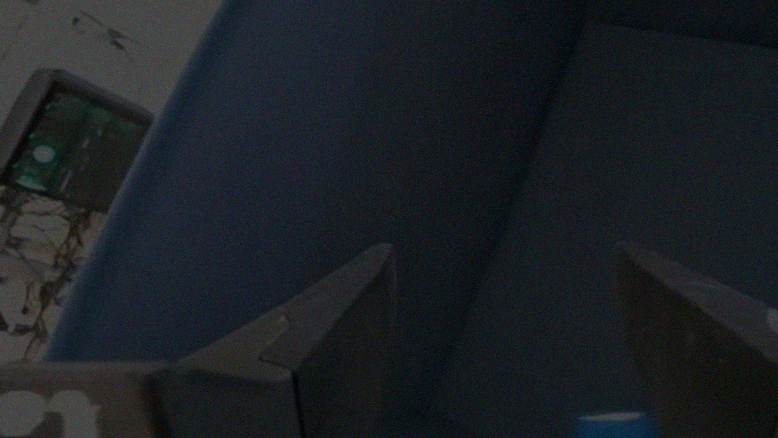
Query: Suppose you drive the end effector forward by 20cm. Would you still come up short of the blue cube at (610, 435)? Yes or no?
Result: No.
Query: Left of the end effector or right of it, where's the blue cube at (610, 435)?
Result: Right.
